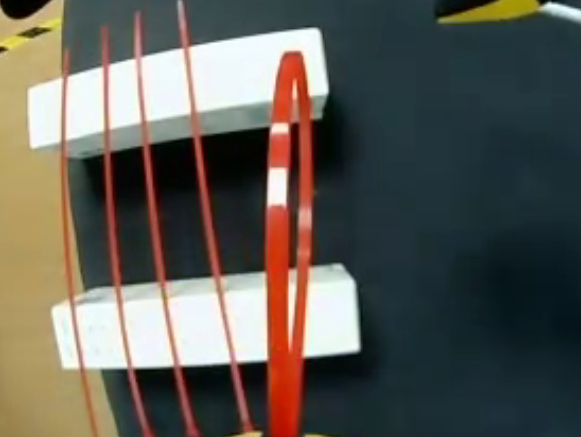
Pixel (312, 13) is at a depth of 473 mm.
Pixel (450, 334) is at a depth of 475 mm.
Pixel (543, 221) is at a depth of 469 mm.
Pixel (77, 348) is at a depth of 371 mm.
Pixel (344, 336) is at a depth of 367 mm.
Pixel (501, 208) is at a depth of 471 mm.
